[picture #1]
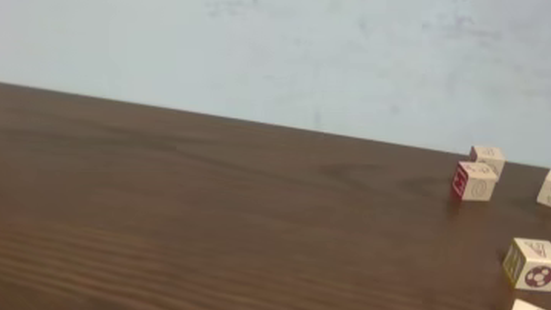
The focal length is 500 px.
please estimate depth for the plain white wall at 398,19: roughly 21.6 inches
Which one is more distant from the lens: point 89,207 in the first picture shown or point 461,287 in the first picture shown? point 89,207 in the first picture shown
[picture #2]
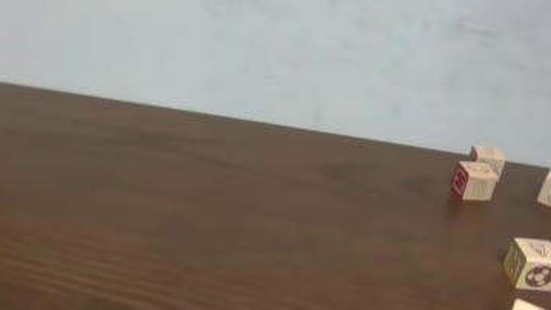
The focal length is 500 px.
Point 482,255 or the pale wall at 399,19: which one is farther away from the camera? the pale wall at 399,19
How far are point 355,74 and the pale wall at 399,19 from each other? roughly 3.0 inches
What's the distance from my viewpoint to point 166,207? roughly 17.4 inches
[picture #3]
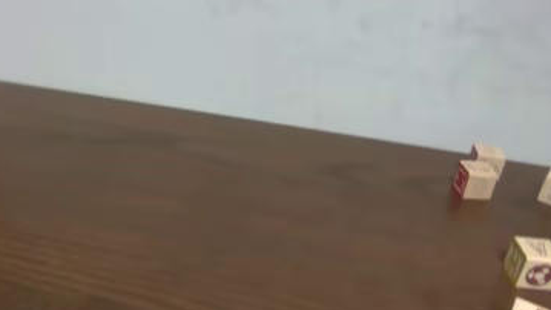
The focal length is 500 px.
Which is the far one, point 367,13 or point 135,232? point 367,13
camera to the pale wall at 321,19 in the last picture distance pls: roughly 22.2 inches
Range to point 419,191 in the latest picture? roughly 20.0 inches
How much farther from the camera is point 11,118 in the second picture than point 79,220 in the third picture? 6.8 inches
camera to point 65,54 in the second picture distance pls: roughly 25.3 inches
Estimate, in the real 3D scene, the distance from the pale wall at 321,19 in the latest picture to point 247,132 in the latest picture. roughly 6.0 inches
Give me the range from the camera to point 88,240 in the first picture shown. roughly 15.5 inches
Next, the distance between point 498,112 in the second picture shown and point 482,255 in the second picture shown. roughly 8.5 inches
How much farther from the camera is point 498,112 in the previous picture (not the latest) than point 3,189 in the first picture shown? 4.6 inches
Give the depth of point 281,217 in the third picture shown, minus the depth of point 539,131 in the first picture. -4.8 inches
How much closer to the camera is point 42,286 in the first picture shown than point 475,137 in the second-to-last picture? 9.6 inches
